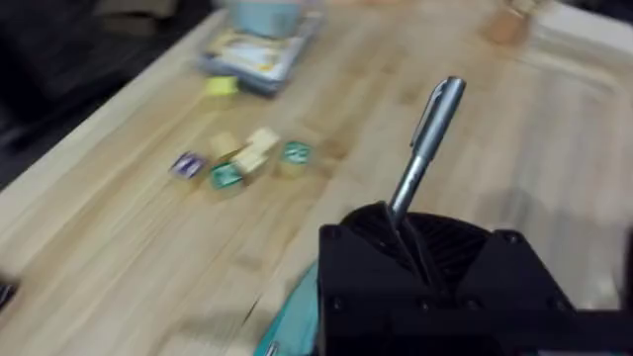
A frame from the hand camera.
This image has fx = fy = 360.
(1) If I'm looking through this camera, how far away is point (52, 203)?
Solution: 41.4 cm
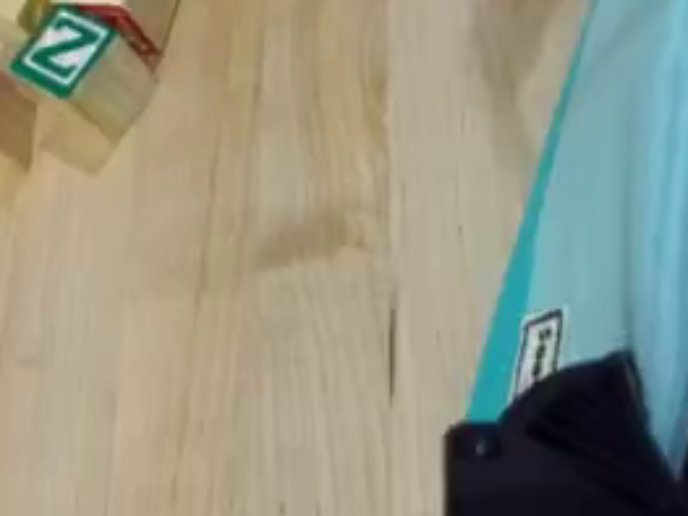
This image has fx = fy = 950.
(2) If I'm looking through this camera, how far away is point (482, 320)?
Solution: 28.8 cm
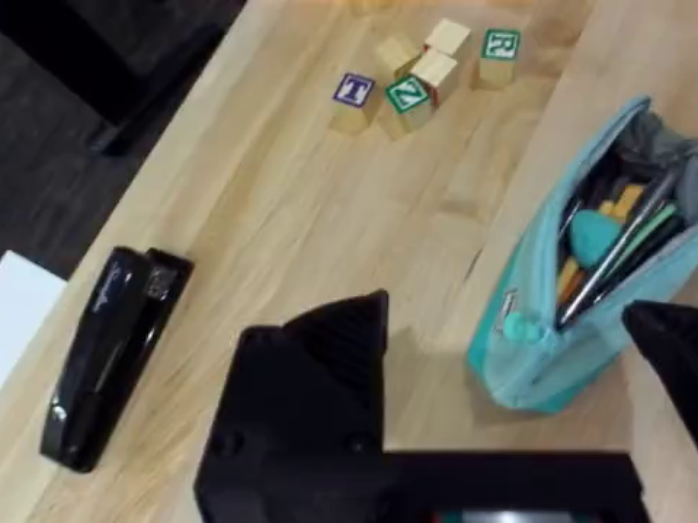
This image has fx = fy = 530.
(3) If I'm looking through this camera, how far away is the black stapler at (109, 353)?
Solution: 41.9 cm
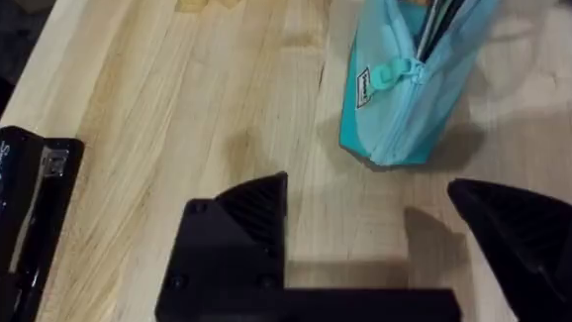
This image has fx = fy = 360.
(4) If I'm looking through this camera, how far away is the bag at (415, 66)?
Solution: 23.4 cm
